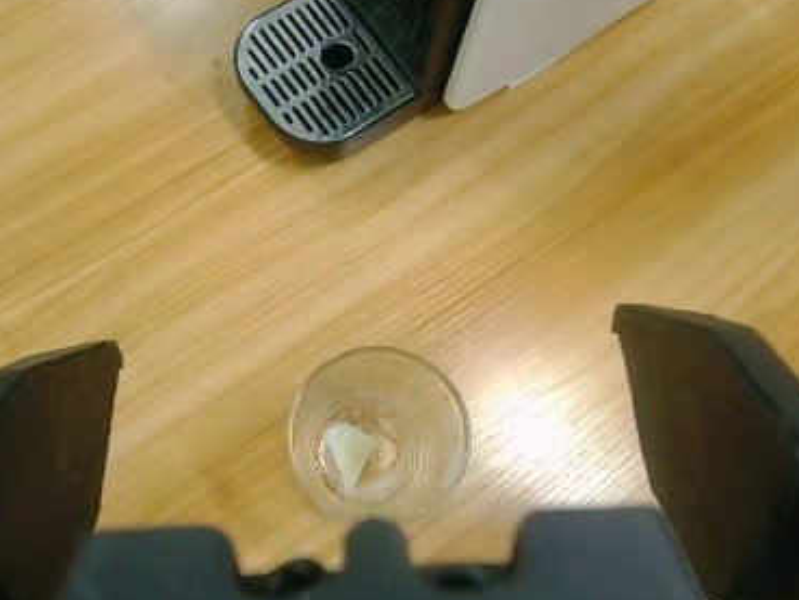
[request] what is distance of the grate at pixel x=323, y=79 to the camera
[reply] 34.3 cm, roughly.
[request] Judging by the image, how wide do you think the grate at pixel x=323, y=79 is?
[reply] Something like 7.3 cm.
